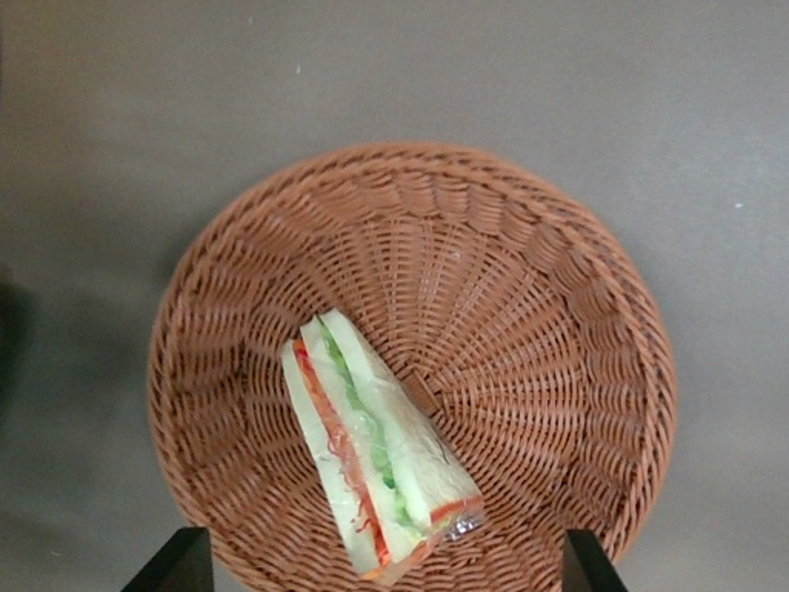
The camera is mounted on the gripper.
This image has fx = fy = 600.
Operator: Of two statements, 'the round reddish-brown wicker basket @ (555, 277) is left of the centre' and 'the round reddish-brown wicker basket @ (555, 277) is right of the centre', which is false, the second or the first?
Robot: The first.
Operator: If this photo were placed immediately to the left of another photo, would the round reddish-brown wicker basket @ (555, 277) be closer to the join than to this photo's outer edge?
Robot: Yes.
